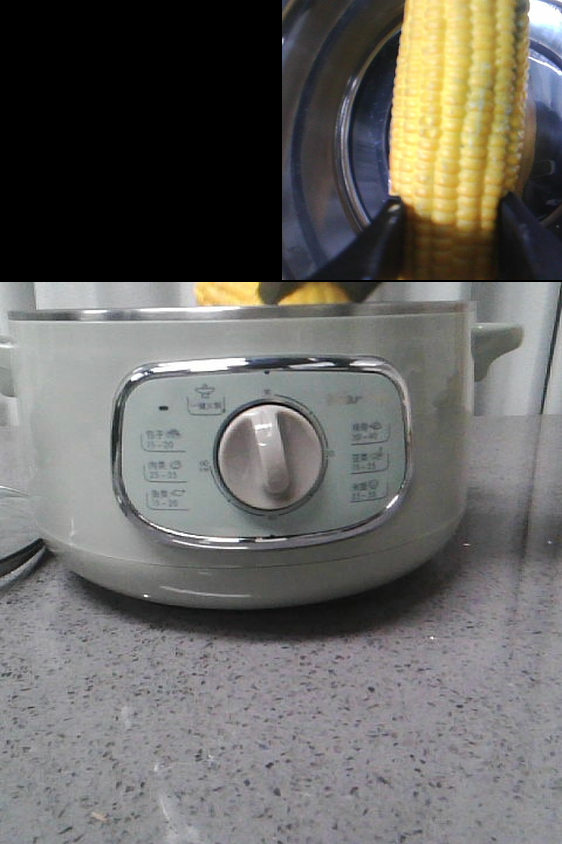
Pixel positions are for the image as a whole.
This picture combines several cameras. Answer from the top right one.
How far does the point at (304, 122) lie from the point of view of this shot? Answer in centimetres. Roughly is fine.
21 centimetres
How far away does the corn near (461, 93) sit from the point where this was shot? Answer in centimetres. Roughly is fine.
10 centimetres
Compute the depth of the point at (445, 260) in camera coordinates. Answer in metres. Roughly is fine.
0.10 metres
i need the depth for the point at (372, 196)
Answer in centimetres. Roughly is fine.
23 centimetres
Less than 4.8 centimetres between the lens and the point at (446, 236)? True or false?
False
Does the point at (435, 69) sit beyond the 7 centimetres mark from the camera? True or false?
True
